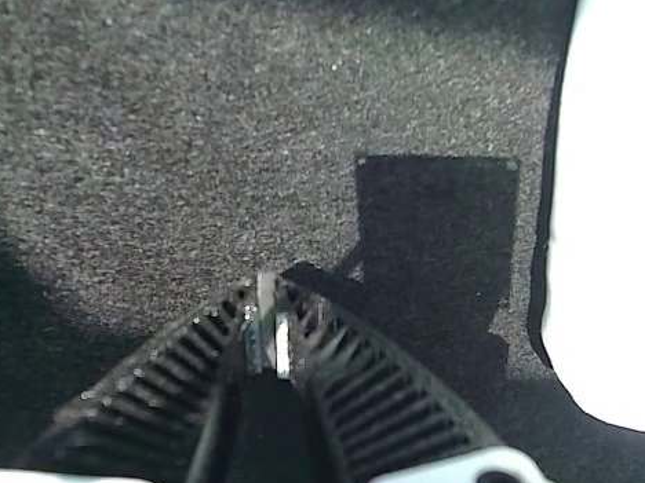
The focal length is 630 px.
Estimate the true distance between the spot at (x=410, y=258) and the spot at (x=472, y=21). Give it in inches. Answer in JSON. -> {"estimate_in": 2.2}
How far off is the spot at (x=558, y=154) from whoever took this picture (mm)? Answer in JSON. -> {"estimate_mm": 140}
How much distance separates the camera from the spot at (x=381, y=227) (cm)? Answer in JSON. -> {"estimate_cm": 14.8}
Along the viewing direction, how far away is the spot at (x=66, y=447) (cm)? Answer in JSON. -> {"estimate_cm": 8.4}
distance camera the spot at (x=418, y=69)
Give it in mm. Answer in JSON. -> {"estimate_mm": 130}
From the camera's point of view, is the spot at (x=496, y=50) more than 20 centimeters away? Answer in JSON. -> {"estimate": false}
